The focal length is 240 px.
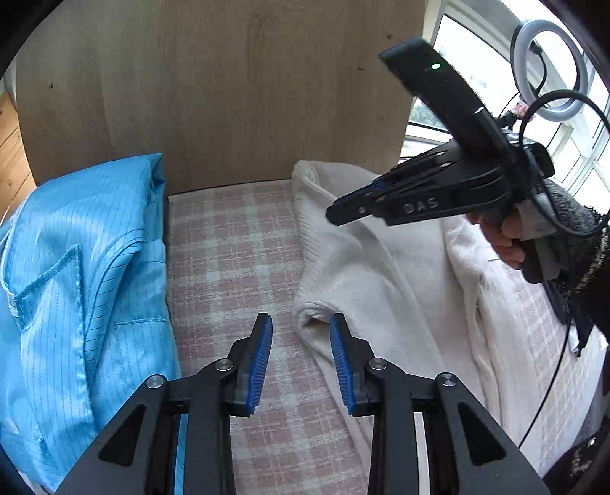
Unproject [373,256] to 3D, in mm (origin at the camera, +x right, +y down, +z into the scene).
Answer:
(65, 1, 210)

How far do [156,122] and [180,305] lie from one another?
18.5 cm

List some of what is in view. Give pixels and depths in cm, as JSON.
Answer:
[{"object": "white sweater", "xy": [366, 267], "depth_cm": 20.5}]

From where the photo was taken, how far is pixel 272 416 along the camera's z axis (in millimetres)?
154

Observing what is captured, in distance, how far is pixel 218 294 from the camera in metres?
0.200

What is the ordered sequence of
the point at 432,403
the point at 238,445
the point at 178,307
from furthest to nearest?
1. the point at 178,307
2. the point at 238,445
3. the point at 432,403

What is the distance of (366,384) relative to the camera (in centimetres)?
6.9

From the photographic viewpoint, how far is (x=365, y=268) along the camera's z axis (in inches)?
8.05

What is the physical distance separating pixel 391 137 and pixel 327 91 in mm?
107

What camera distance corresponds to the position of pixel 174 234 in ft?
0.740

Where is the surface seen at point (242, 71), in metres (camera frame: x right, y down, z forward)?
(-0.057, -0.172, 0.165)

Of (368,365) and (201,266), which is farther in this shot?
(201,266)

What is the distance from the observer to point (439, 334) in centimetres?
18.7

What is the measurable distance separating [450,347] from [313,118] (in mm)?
273

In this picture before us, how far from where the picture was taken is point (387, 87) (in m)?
0.203

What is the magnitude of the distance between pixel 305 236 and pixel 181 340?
0.148 metres

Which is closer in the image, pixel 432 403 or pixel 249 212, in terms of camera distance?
pixel 432 403

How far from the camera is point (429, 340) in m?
0.178
